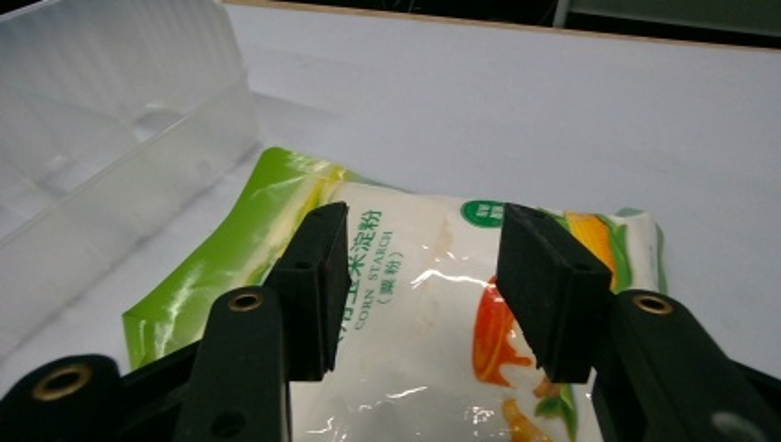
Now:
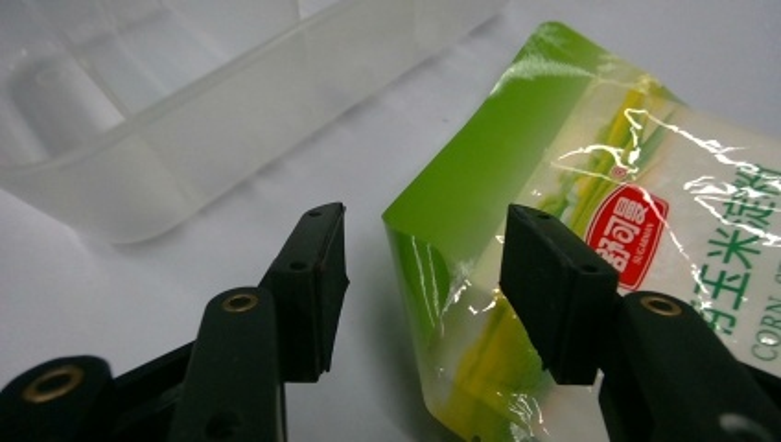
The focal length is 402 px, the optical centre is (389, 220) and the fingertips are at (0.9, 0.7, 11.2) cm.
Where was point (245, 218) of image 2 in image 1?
[53, 341]
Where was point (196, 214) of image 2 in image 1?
[13, 349]
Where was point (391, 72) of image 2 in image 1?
[175, 206]
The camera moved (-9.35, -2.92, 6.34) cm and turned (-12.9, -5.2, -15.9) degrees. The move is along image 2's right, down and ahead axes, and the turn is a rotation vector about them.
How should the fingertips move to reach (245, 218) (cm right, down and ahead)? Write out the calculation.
Same point in image 1: (53, 341)
Lens distortion: small
Without the rotation = (53, 341) rotated by (12.9, 5.2, 15.9) degrees = (109, 161)
Parallax in x = 109 - 245 = -136 px
Pixels from centre = 109 - 389 = -280 px
Depth = (focal length * move right - pixels from centre * move ahead) / parallax = (402 * (-9.35) - (-280) * 6.34) / (-136) = (-3758.7 - (-1775.2)) / (-136) = -1983.5 / (-136) = 14.6 cm
Right of the camera = (x - centre x) * depth / focal length = (245 - 389) * 14.6 / 402 = -5.2 cm
Down from the camera = (y - centre y) * depth / focal length = (218 - 220) * 14.6 / 402 = -0.1 cm
Offset = (right, down, depth) - fingertips = (-5.2, -0.1, 14.6) - (0.9, 0.7, 11.2) = (-6.1, -0.8, 3.4) cm
Between the fingers? no
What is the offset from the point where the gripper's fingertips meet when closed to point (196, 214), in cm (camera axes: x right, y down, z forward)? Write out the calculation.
Same point in image 1: (13, 349)
Lens distortion: small
Without the rotation = (13, 349) rotated by (12.9, 5.2, 15.9) degrees = (75, 158)
Parallax in x = 75 - 196 = -121 px
Pixels from centre = 75 - 389 = -314 px
Depth = (focal length * move right - pixels from centre * move ahead) / parallax = (402 * (-9.35) - (-314) * 6.34) / (-121) = (-3758.7 - (-1990.76)) / (-121) = -1767.94 / (-121) = 14.6 cm
Right of the camera = (x - centre x) * depth / focal length = (196 - 389) * 14.6 / 402 = -7.0 cm
Down from the camera = (y - centre y) * depth / focal length = (214 - 220) * 14.6 / 402 = -0.2 cm
Offset = (right, down, depth) - fingertips = (-7.0, -0.2, 14.6) - (0.9, 0.7, 11.2) = (-7.9, -0.9, 3.4) cm
Between the fingers? no
